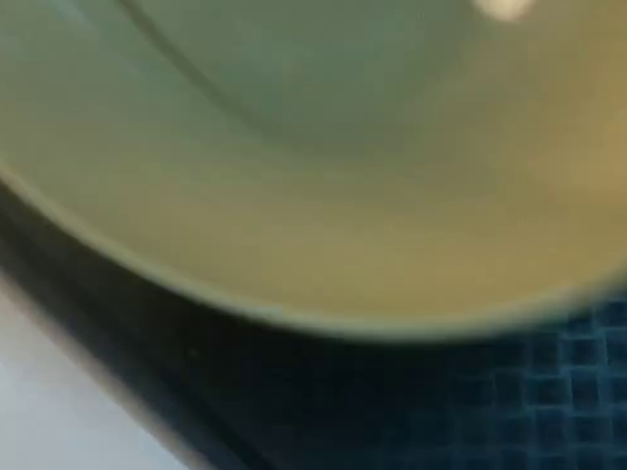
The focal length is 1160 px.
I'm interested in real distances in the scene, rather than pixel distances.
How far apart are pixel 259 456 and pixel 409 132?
9.8 cm

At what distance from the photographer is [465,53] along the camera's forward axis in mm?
329

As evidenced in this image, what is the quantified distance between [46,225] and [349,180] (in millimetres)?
90

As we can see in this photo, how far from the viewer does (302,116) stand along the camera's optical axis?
0.325m

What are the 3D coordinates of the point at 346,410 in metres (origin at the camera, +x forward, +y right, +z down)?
(0.318, 0.009, 0.049)

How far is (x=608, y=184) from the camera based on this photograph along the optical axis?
0.266m

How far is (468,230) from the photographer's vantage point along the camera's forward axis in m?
0.271

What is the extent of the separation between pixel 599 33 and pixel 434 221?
7.1 centimetres

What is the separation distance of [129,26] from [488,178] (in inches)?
4.27

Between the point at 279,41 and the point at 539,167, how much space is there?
0.091 meters

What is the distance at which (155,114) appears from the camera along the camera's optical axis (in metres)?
0.306

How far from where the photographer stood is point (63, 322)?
326mm

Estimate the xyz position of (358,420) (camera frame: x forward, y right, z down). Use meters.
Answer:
(0.318, 0.012, 0.051)

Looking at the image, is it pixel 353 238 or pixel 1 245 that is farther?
pixel 1 245

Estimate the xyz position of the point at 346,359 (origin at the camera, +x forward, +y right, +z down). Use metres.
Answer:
(0.322, 0.009, 0.035)

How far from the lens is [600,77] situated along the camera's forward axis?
0.295 meters

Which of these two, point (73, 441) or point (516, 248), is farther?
point (73, 441)

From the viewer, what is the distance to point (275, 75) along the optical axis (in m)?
0.331

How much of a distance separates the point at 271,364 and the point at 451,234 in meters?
0.077

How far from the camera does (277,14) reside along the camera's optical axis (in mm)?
338
